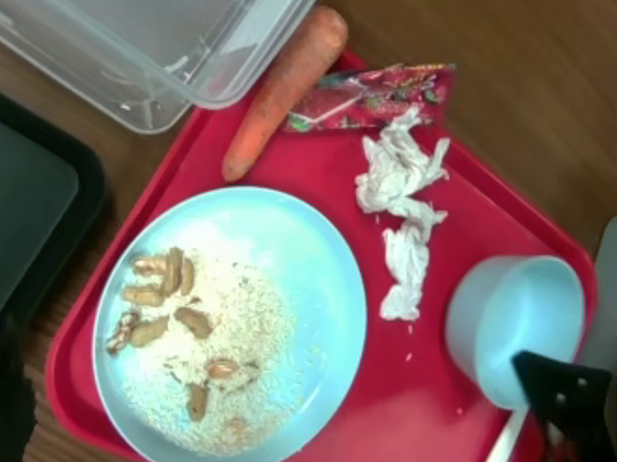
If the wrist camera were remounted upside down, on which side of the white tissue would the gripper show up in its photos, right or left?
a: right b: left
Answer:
a
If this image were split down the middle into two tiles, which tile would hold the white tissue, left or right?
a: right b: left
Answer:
a
